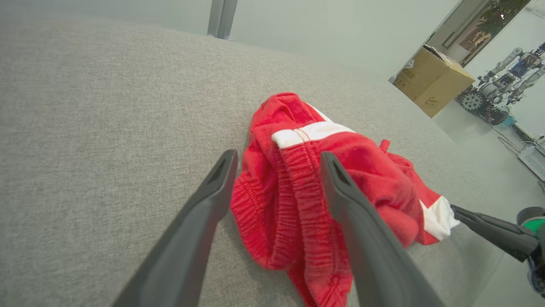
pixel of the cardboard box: 430,80
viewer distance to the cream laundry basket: Can't see any cream laundry basket
